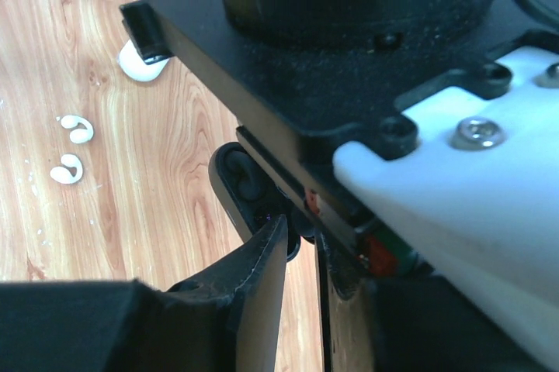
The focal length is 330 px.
Distance from the jaw tips to the white earbud seen at <60, 174> along the approach axis (cm)?
Answer:
12.2 centimeters ahead.
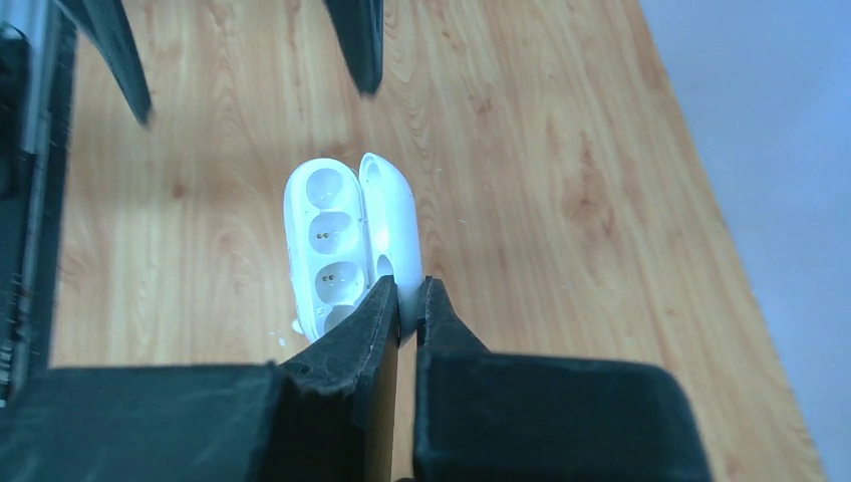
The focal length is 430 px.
Distance from the jaw tips to the white charging case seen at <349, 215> along the approach axis (cm)?
Answer:
1.6 centimeters ahead.
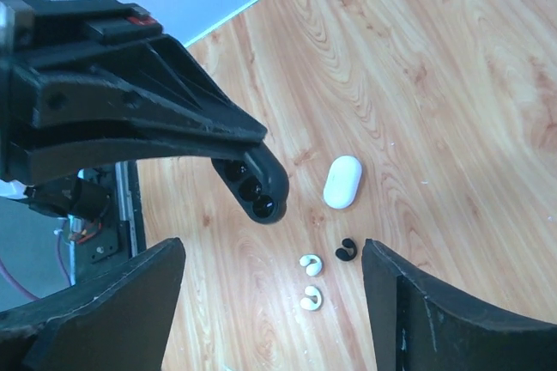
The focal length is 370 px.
Distance from the jaw tips to the black earbud seen at <346, 255> along the approach axis (cm)?
Answer:
14.9 centimeters ahead.
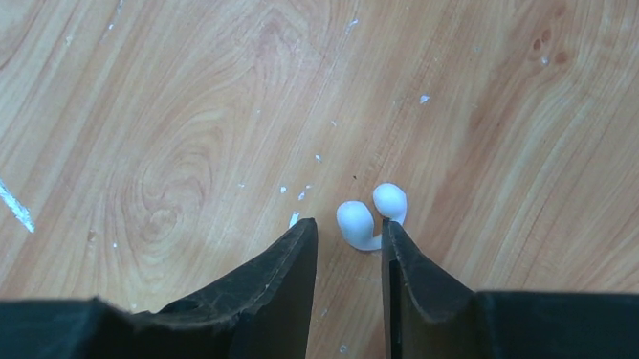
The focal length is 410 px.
Distance from the jaw tips to the white earbud seen at <355, 219> along the approach axis (cm)?
Answer:
0.7 centimeters ahead.
